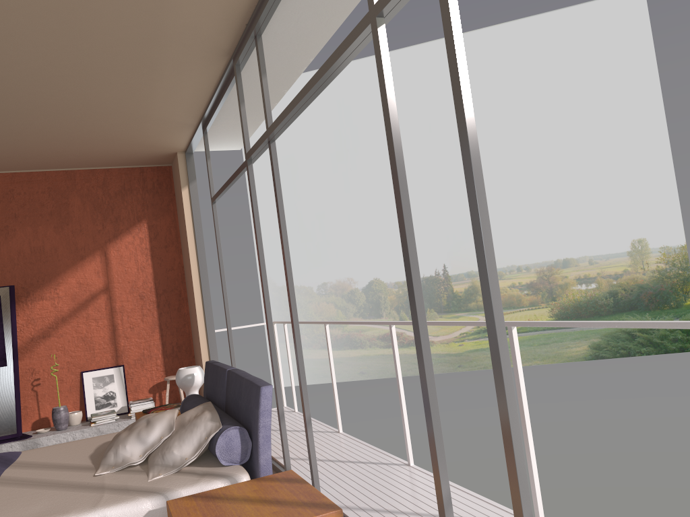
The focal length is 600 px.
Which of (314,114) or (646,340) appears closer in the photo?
(646,340)

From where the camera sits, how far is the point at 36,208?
6758 millimetres

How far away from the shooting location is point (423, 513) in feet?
10.7

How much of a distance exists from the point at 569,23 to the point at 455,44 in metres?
22.5

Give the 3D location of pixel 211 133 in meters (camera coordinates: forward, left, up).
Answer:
(6.29, 1.40, 1.32)

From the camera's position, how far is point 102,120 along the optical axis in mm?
5425

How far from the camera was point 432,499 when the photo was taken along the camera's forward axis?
3465mm

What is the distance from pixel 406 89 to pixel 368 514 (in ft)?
70.8

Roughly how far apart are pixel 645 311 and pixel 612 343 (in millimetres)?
1586

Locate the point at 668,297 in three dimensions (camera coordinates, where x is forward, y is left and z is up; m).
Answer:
(20.51, -11.09, -1.35)

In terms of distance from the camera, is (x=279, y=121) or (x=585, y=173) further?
(x=585, y=173)

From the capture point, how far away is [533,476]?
2924 mm

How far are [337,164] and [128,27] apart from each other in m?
20.5

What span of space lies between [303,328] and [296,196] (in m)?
5.40

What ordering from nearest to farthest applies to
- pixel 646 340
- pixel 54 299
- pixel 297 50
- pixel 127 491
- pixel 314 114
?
pixel 127 491
pixel 297 50
pixel 54 299
pixel 646 340
pixel 314 114

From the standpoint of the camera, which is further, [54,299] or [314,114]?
[314,114]

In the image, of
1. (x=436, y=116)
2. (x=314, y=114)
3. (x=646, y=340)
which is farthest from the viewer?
(x=314, y=114)

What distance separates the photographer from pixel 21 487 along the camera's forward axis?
120 inches

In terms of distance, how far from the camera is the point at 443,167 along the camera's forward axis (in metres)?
22.8

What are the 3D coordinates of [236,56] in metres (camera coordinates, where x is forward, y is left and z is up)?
(4.32, 0.79, 1.46)

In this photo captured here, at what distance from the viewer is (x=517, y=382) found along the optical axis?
9.71 feet

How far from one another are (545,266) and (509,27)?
8.98 m

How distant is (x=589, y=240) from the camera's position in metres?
21.3
